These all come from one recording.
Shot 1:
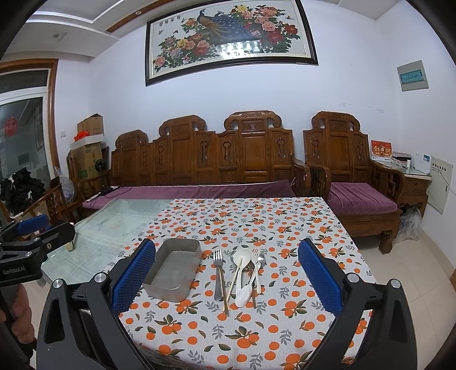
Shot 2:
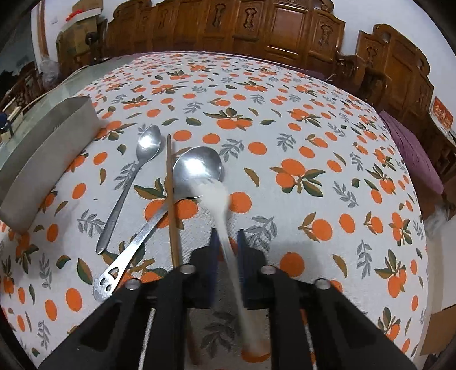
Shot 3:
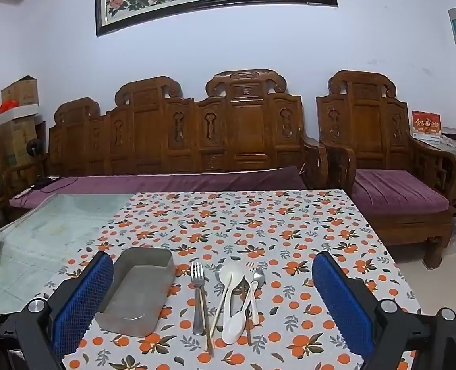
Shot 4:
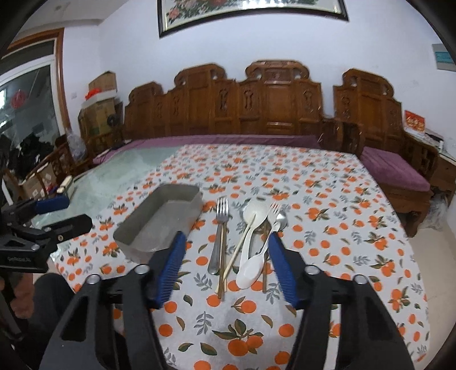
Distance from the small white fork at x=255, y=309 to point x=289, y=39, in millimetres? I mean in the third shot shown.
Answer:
1569 millimeters.
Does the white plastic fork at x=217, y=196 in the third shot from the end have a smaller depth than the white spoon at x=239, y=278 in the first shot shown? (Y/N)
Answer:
Y.
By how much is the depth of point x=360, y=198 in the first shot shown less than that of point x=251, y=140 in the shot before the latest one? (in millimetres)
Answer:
579 millimeters.
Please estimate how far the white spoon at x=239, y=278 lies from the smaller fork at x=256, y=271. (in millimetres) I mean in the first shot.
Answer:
57 millimeters.
